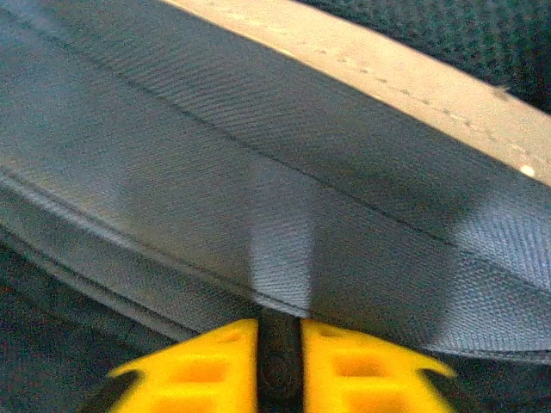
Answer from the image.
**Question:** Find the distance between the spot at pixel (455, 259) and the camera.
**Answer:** That's 0.071 m.

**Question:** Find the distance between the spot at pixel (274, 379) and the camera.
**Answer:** That's 0.078 m.

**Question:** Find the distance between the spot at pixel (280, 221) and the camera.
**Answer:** That's 0.075 m.

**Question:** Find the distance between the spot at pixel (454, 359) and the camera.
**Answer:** That's 0.086 m.

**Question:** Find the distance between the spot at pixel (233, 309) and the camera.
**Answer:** That's 0.092 m.

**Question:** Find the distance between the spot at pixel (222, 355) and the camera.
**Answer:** That's 0.071 m.

